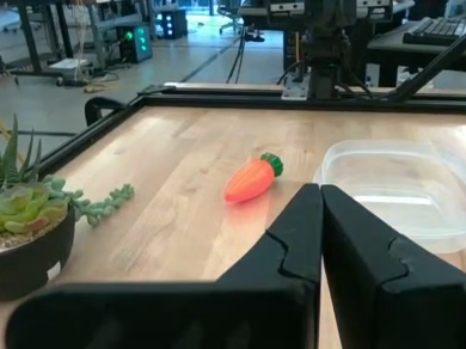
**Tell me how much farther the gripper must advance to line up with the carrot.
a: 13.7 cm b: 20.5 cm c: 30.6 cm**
c

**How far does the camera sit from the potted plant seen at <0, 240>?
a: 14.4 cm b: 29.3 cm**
b

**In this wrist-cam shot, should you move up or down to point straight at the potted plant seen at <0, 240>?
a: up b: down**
b

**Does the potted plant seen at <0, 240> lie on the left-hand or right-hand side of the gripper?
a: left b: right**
a

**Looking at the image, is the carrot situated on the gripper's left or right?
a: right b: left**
b

